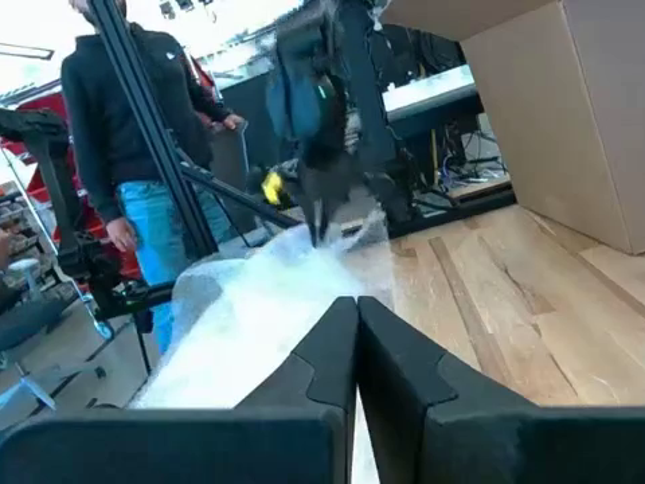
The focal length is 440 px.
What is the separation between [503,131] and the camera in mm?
594

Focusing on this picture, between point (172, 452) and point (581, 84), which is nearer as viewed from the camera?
point (172, 452)

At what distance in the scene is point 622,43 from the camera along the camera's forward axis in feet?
1.243

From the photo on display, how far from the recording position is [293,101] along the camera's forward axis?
0.441 m

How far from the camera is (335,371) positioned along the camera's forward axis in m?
0.067

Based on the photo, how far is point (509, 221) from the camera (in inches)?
24.00

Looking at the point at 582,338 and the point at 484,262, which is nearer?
the point at 582,338

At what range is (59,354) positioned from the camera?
115.65 inches

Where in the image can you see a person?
(141, 151)

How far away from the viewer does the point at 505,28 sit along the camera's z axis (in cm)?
45.9

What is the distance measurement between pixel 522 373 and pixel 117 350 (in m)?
2.861

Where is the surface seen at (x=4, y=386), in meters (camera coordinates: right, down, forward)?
(-2.168, 0.986, 2.923)

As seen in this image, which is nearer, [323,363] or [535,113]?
[323,363]

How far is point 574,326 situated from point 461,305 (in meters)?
0.113

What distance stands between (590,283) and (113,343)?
3001 millimetres

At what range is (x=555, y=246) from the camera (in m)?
0.501

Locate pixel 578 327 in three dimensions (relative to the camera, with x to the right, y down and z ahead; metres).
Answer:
(0.211, 0.071, 0.360)

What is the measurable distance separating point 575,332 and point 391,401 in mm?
344
